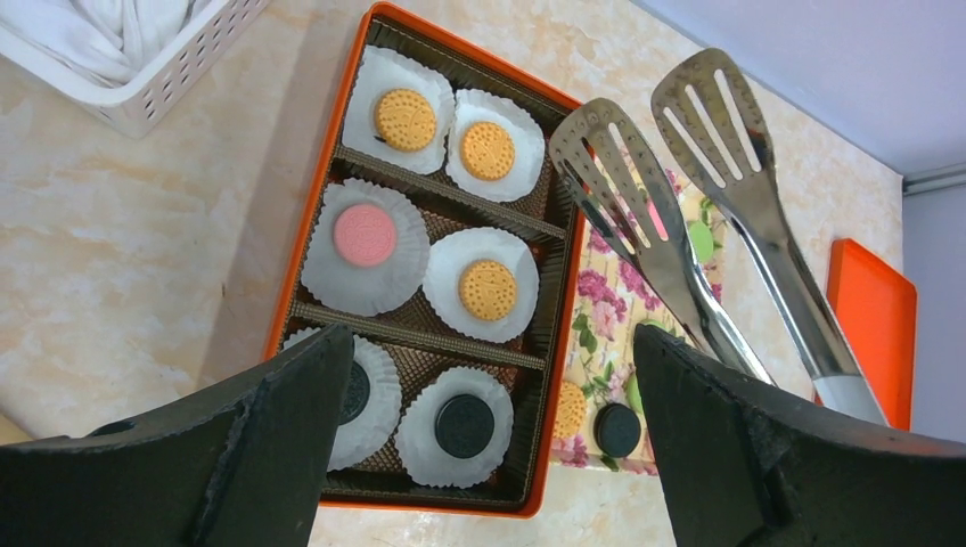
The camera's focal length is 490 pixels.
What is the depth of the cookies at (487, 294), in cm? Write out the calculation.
Real span ~ 4.8 cm
Edge pixels: (487, 260), (487, 320)
Apparent span = 320 - 260 = 60 px
Depth = focal length * real span / apparent span = 490 * 4.8 / 60 = 39.2 cm
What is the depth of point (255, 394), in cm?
9.2
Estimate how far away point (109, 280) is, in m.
0.289
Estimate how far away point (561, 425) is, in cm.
41.0
